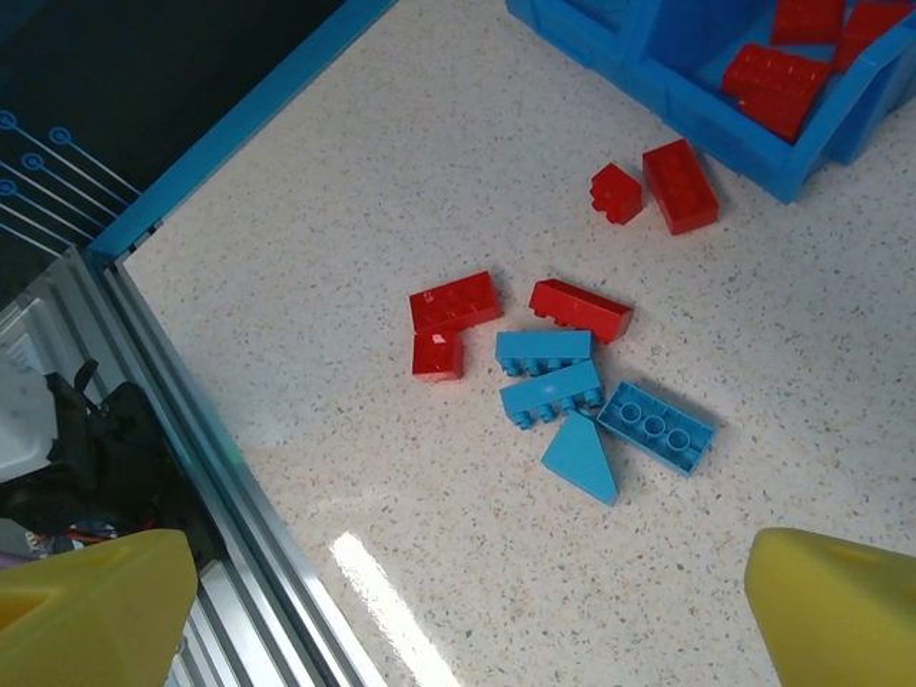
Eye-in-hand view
true width of the light blue brick at (533,354) - 1.1 inches.
the light blue brick at (533,354) actual length - 2.5 inches.
range the blue bin at (666,50) to the light blue brick at (533,354) - 9.6 inches.
